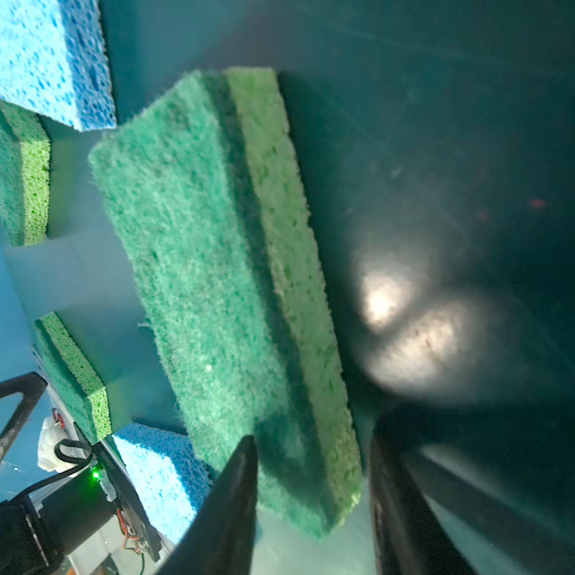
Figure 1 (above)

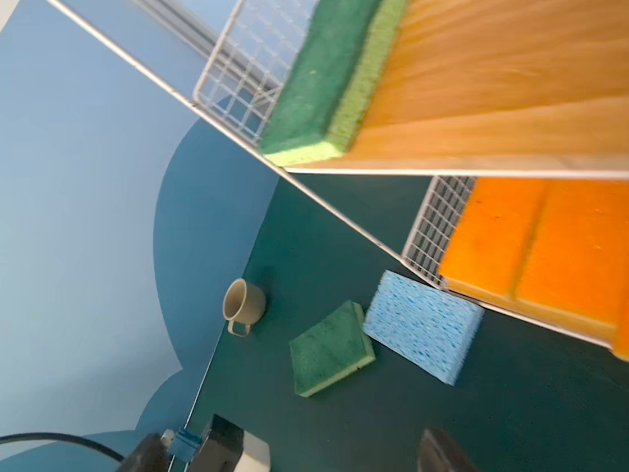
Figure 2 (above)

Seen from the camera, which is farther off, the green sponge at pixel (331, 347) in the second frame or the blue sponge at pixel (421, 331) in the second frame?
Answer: The green sponge
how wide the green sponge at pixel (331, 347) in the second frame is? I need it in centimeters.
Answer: 7.8 centimeters
